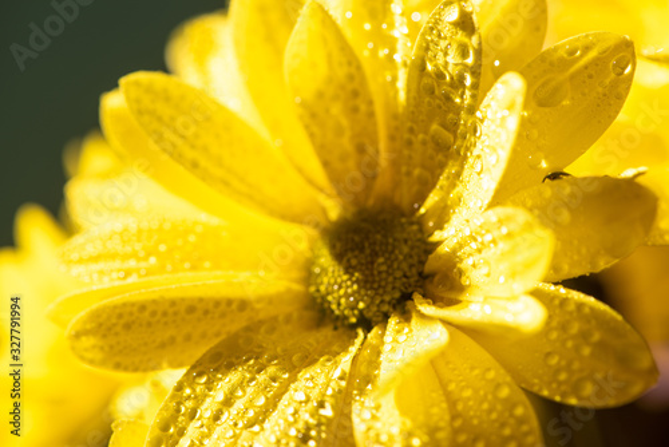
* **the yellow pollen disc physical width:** 1.1 centimeters
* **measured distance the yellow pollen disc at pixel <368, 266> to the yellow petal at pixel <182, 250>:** 1.7 centimeters
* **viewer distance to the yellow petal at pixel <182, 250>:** 10.0 centimeters
